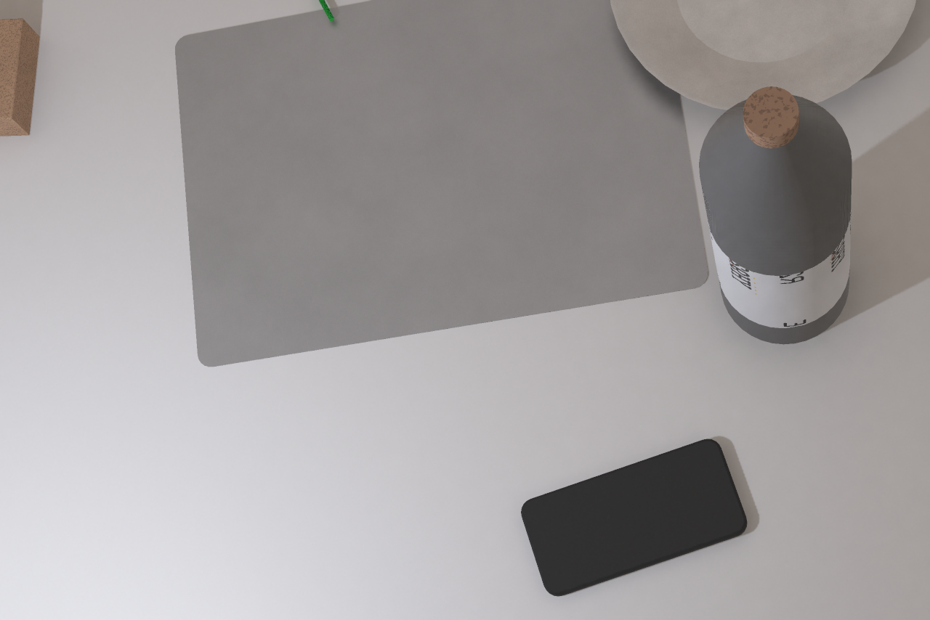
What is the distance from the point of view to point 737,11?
4.671 feet

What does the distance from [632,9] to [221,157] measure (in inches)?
12.69

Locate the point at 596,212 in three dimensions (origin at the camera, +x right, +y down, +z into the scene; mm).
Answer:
(94, -70, 1403)

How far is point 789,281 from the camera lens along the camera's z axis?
1.22m

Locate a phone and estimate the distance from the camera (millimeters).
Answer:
(633,517), 1327 millimeters

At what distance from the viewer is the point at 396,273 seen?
141.7 cm

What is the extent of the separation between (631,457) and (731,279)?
161 mm

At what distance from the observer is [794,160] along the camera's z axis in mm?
1096

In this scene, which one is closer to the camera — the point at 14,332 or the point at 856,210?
the point at 856,210

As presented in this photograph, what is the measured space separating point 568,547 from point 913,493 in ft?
0.76

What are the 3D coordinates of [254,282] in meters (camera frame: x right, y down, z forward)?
(-0.153, -0.020, 1.434)

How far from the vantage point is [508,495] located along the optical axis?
4.448ft

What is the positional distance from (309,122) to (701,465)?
39.2cm

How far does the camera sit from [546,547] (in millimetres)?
1332

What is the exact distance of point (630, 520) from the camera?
1327 millimetres

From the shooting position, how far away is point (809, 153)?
110.1 cm
